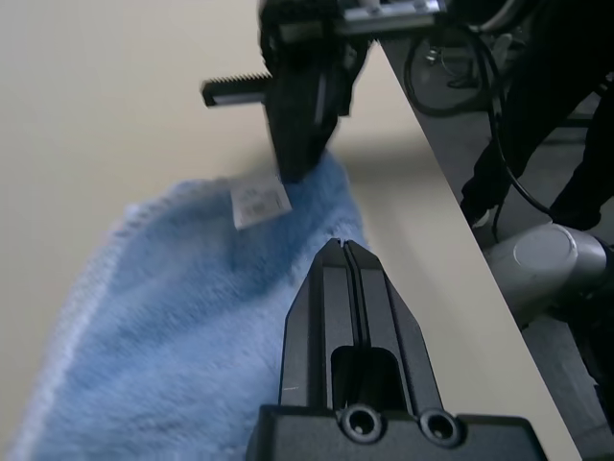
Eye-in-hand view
farther object (the point at (x=155, y=161) | the point at (x=516, y=432)):
The point at (x=155, y=161)
estimated 3D distance, the point at (x=241, y=419) to the point at (x=114, y=412):
50 millimetres
measured distance the point at (x=516, y=432) to the point at (x=202, y=429):
117 millimetres
which farther the point at (x=202, y=429) vs the point at (x=396, y=220):
The point at (x=396, y=220)
measured depth of the point at (x=241, y=419):
145 millimetres
the point at (x=9, y=381) observed depth:
159 millimetres
the point at (x=114, y=412) camera range:
147 millimetres
